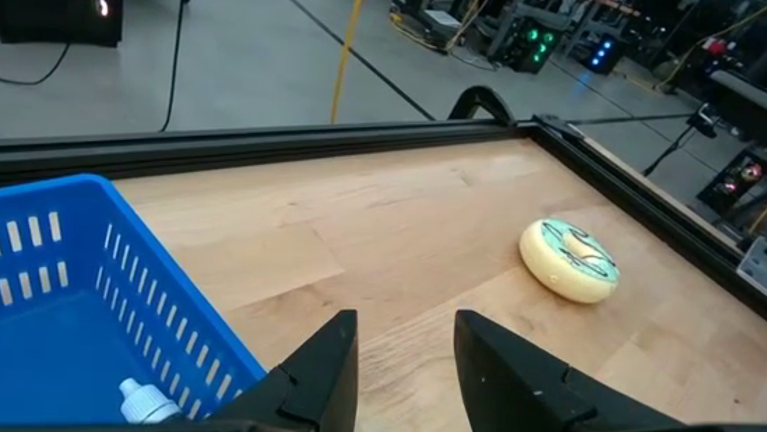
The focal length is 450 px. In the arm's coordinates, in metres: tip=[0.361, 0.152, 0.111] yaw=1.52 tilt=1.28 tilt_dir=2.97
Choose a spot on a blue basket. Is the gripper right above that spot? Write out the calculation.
Blue basket: at (37, 298)
Where the gripper would land: below the image
Gap right in the image ≈ -0.118 m
Gap up in the image ≈ 0.063 m
Image right, in the arm's axes = (cos(yaw), sin(yaw)) = (cos(1.52), sin(1.52)) = (0.051, 0.999)
Image up, in the arm's axes = (-sin(yaw), cos(yaw)) = (-0.999, 0.051)
Move = gap right · image right + gap up · image up = -0.118 · (0.051, 0.999) + 0.063 · (-0.999, 0.051) = (-0.069, -0.115) m
New position = tip + move = (0.361, 0.152) + (-0.069, -0.115) = (0.292, 0.037) m
Length of the move = √((-0.069)² + (-0.115)²) = 0.134 m
Lined up (within 0.02 m)? 0.134 ≥ 0.02, so no
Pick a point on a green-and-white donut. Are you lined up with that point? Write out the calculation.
Green-and-white donut: at (569, 257)
Where the gripper would land: below the image
Gap right in the image ≈ 0.189 m
Gap up in the image ≈ 0.194 m
Image right, in the arm's axes = (cos(yaw), sin(yaw)) = (cos(1.52), sin(1.52)) = (0.051, 0.999)
Image up, in the arm's axes = (-sin(yaw), cos(yaw)) = (-0.999, 0.051)
Move = gap right · image right + gap up · image up = 0.189 · (0.051, 0.999) + 0.194 · (-0.999, 0.051) = (-0.184, 0.199) m
New position = tip + move = (0.361, 0.152) + (-0.184, 0.199) = (0.177, 0.351) m
Length of the move = √((-0.184)² + 0.199²) = 0.271 m
Lined up (within 0.02 m)? 0.271 ≥ 0.02, so no
